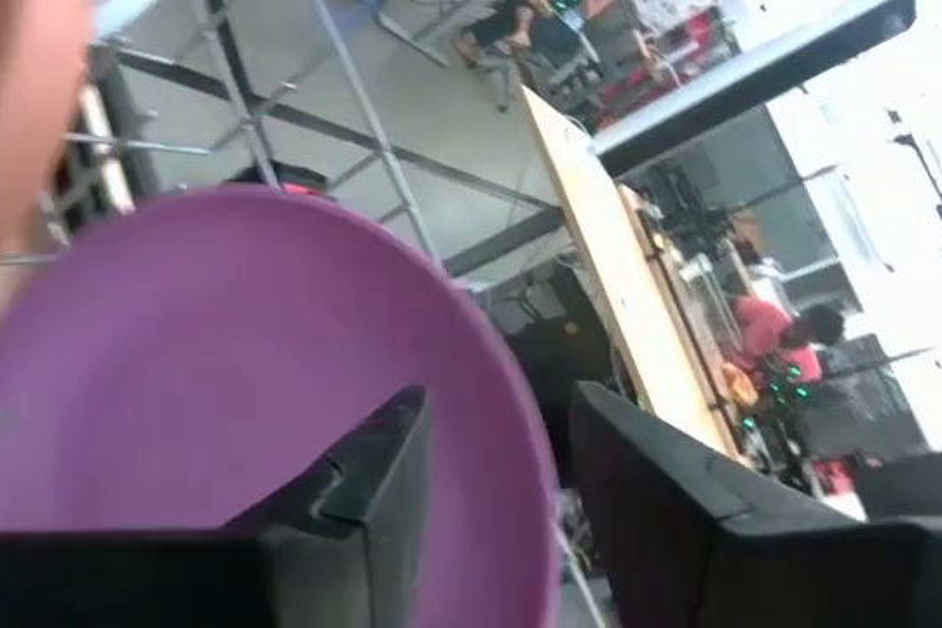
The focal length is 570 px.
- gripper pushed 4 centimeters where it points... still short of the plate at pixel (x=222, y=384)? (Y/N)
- Y
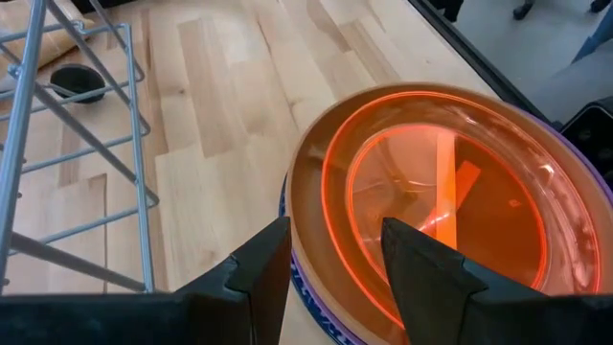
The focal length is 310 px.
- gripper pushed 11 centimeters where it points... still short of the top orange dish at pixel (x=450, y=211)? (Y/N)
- N
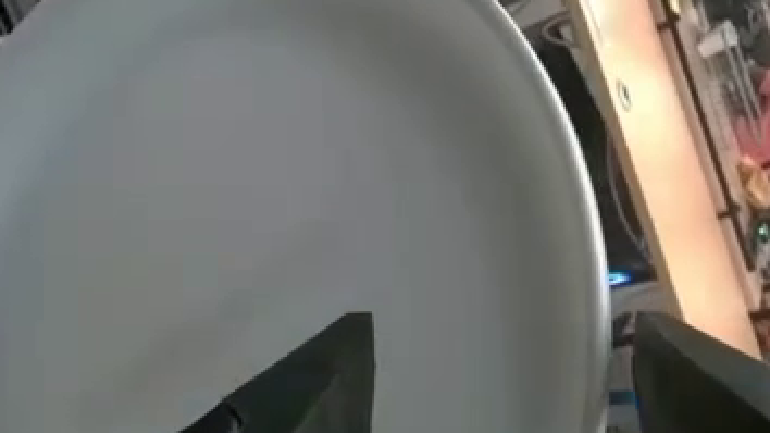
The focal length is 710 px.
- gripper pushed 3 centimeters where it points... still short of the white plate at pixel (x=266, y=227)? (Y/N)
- Y
